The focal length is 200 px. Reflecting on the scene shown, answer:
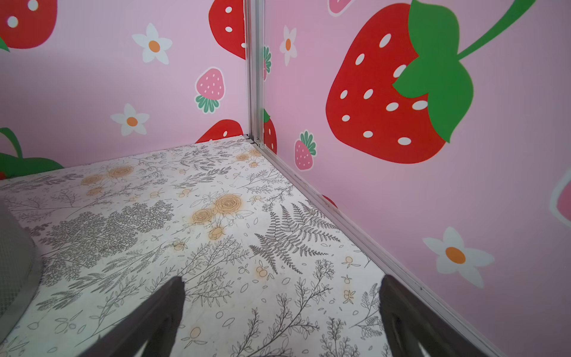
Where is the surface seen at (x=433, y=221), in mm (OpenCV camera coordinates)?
(180, 53, 238)

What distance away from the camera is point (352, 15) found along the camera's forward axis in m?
0.26

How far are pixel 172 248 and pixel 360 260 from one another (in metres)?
0.23

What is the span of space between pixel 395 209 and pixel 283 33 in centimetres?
35.7

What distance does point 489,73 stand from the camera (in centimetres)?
16.8

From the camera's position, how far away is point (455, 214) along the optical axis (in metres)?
0.22

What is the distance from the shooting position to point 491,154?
0.18 metres

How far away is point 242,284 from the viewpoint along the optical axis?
215mm

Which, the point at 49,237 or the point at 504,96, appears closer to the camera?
the point at 504,96

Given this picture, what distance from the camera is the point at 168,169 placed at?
0.38 metres

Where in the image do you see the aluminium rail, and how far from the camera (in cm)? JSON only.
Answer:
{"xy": [355, 229], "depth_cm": 29.1}

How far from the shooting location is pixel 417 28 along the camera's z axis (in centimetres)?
20.3

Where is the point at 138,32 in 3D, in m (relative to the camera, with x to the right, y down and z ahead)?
(-0.265, -0.243, 0.367)

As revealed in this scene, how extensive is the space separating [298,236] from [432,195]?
6.60 inches

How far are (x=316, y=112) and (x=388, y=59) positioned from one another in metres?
0.14

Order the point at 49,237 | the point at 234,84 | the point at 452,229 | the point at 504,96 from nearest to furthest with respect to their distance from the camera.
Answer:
the point at 504,96 < the point at 452,229 < the point at 49,237 < the point at 234,84

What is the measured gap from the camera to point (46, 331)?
0.567ft

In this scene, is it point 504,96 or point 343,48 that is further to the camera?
point 343,48
